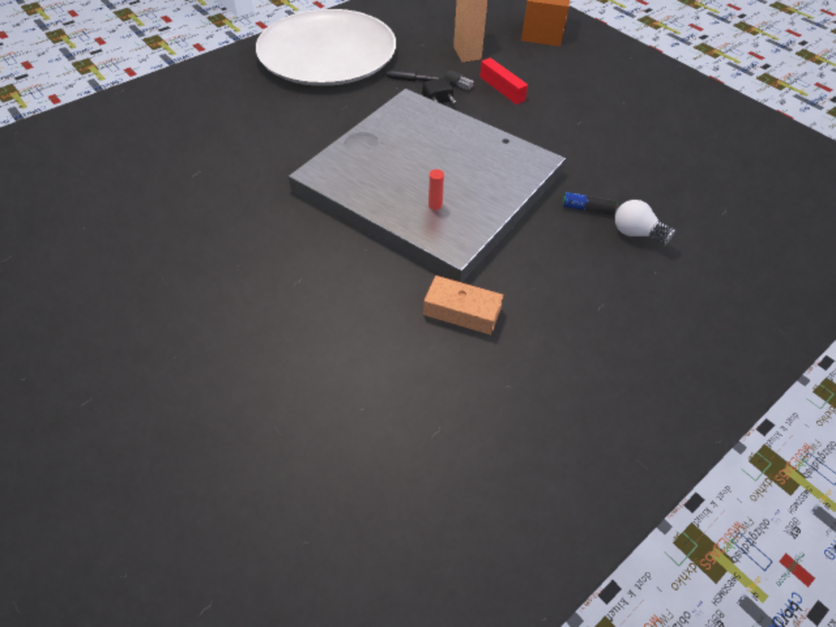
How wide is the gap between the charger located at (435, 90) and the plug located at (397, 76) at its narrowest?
15 millimetres.
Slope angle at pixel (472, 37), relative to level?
90°.
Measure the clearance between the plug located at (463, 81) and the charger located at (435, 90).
12 millimetres.
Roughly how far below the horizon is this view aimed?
52°.
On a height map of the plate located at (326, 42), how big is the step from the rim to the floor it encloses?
13 millimetres.
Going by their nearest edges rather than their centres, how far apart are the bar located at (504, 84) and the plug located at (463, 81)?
23 millimetres.
